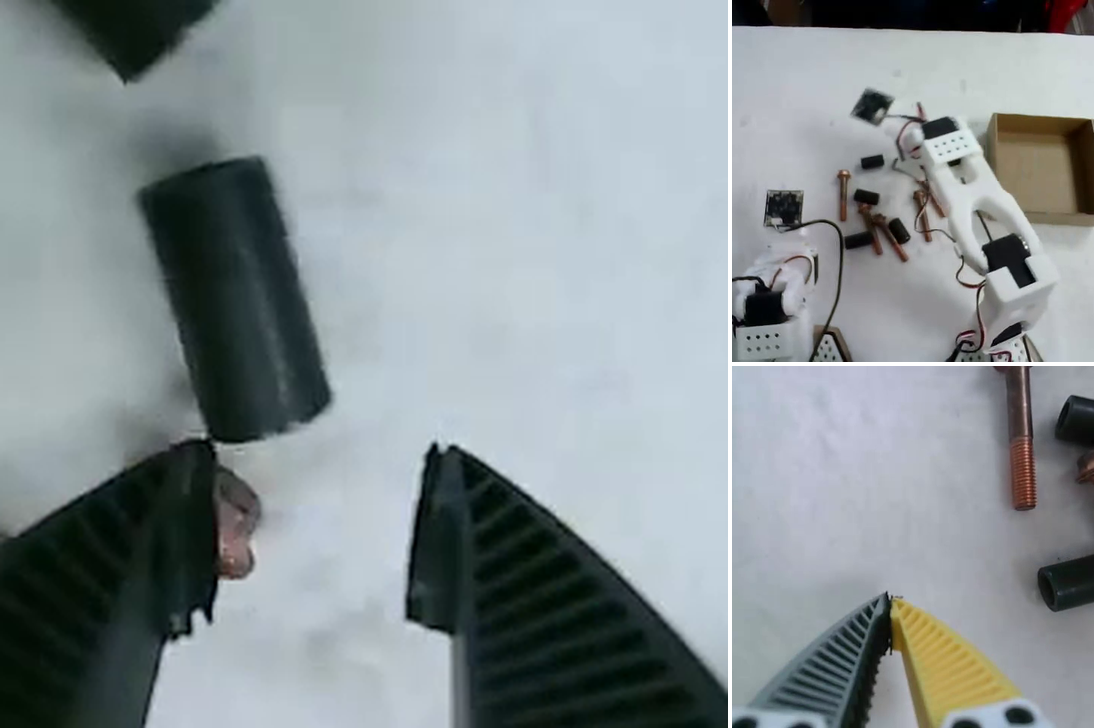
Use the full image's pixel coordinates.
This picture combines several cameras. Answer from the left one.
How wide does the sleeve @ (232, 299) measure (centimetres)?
1.7 centimetres.

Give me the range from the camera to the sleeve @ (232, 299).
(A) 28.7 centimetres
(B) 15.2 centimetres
B

